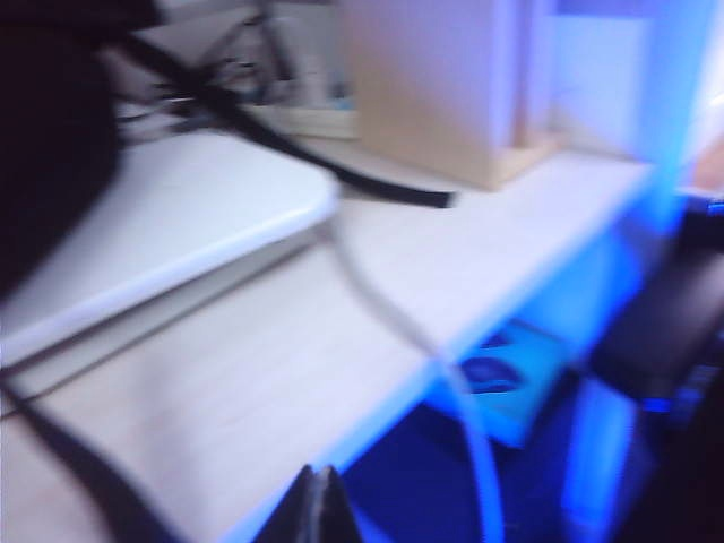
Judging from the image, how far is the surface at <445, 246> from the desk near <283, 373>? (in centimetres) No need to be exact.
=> 18
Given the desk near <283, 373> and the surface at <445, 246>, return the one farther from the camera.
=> surface at <445, 246>
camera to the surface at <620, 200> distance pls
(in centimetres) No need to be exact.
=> 47
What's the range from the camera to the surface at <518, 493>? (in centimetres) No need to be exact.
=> 67
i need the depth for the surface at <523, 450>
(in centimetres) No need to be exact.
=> 63
